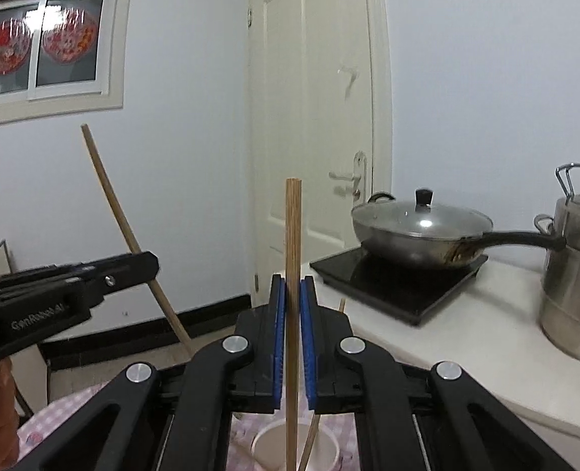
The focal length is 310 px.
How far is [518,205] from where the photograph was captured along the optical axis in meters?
0.638

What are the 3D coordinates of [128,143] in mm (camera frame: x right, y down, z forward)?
(-805, -441, 1350)

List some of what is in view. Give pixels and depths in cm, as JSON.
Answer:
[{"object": "lidded wok", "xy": [423, 227], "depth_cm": 54.7}, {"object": "black induction hob", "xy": [397, 282], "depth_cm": 56.5}, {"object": "cream door", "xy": [317, 116], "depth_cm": 118.0}, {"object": "white counter", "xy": [518, 388], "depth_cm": 30.0}]

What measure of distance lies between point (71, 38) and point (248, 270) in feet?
5.636

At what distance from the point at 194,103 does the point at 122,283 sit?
156.6cm

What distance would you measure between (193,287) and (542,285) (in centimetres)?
168.0

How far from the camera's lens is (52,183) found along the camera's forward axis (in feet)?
3.840

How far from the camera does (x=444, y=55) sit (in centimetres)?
69.6

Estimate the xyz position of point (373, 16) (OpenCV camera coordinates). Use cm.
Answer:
(28.4, -72.7, 83.0)

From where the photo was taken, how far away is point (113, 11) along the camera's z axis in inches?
44.26

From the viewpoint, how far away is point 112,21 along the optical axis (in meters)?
1.146

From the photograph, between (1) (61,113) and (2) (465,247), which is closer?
(2) (465,247)

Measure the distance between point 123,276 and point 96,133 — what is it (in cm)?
147.4

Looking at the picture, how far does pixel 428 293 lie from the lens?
51.6 cm

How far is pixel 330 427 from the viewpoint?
14.47 inches

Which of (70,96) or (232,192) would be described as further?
(232,192)

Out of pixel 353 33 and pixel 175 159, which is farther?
pixel 175 159

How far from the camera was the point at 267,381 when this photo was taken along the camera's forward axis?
0.238ft
